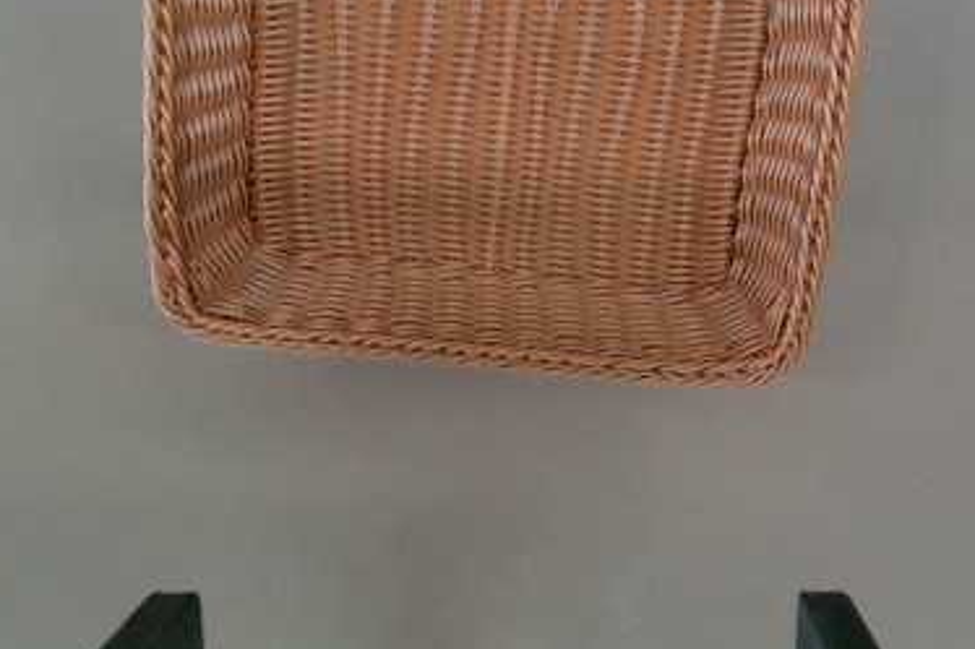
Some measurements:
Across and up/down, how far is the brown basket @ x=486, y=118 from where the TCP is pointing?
left 34mm, then up 90mm
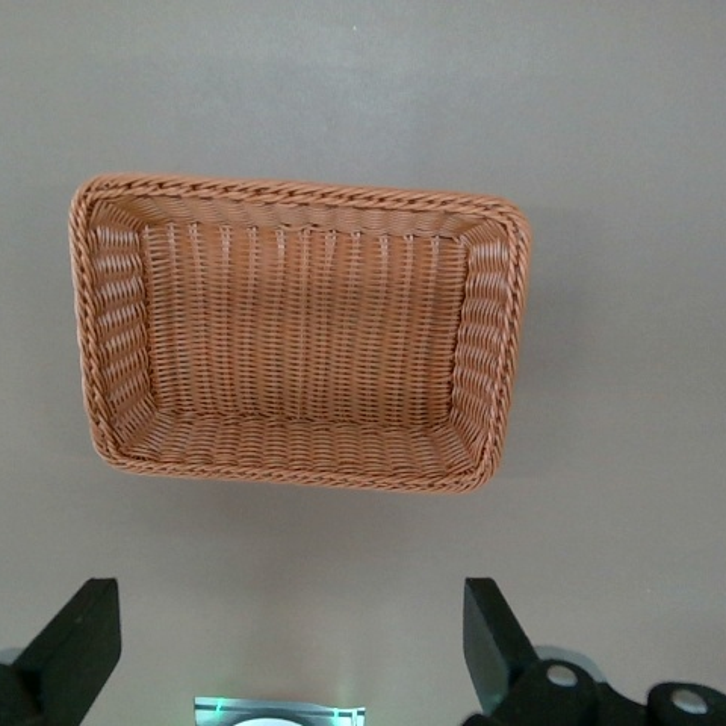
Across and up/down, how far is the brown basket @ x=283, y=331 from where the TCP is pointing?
left 31mm, then up 64mm
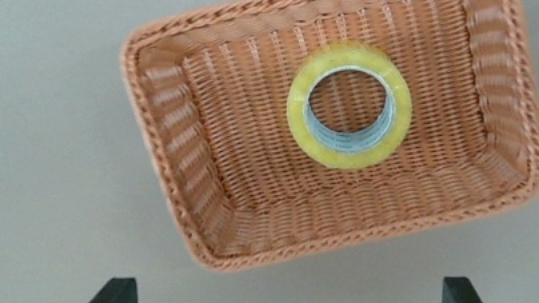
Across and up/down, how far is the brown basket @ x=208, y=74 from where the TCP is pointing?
left 103mm, then up 51mm
